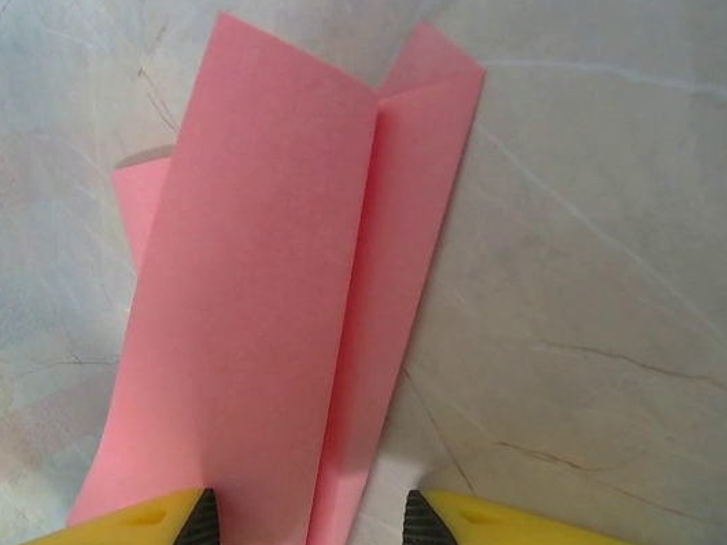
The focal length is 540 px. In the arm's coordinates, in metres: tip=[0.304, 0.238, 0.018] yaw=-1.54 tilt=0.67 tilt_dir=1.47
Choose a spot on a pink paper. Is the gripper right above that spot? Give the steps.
Pink paper: pixel (228, 360)
Going straight down, the gripper lands at: (320, 509)
Offset right in the image ≈ -0.013 m
Offset up in the image ≈ 0.027 m
Image right, in the arm's axes = (cos(yaw), sin(yaw)) = (cos(-1.54), sin(-1.54)) = (0.031, -1.000)
Image up, in the arm's axes = (-sin(yaw), cos(yaw)) = (1.000, 0.031)
Move = offset right * image right + offset up * image up = -0.013 * (0.031, -1.000) + 0.027 * (1.000, 0.031) = (0.027, 0.014) m
Goal = tip + move = (0.304, 0.238) + (0.027, 0.014) = (0.331, 0.252) m
Distance to move = sqrt(0.027^2 + 0.014^2) = 0.030 m
Lined up (within 0.02 m)? 0.030 >= 0.02, so no
